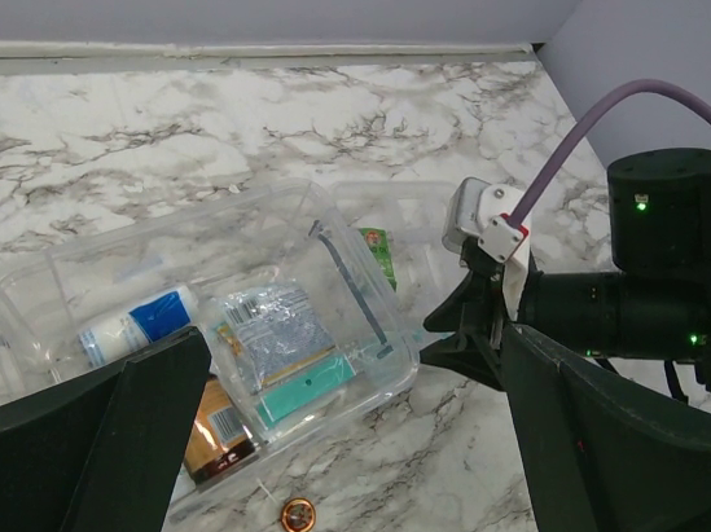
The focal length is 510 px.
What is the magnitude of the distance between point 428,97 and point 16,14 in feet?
1.391

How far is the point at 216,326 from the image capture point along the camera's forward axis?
1.277 feet

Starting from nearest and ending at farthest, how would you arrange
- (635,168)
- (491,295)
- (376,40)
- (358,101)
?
(635,168) → (491,295) → (358,101) → (376,40)

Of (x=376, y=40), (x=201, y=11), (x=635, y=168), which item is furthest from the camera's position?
(x=376, y=40)

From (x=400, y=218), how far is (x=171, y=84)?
0.264 meters

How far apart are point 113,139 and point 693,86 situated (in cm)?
66.9

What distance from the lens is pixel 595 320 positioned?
0.306m

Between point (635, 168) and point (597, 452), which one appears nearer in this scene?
point (597, 452)

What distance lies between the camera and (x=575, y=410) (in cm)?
9.5

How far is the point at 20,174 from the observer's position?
0.421 metres

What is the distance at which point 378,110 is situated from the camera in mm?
591

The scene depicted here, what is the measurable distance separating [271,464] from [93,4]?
0.431 m

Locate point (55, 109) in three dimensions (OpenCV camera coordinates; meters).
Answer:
(-0.264, -0.138, 0.456)

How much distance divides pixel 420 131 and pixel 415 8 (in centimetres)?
15.6

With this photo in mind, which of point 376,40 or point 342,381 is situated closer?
point 342,381

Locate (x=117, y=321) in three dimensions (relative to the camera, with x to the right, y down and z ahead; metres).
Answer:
(-0.169, 0.040, 0.365)

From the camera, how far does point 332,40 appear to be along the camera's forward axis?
61.0 centimetres

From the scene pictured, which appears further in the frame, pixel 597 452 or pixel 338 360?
pixel 338 360

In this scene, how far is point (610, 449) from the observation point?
0.080 metres

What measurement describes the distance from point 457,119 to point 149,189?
0.375m

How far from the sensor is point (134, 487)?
0.346 feet

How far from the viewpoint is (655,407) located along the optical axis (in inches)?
3.23

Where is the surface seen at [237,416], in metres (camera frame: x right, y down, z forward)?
(-0.084, 0.107, 0.363)
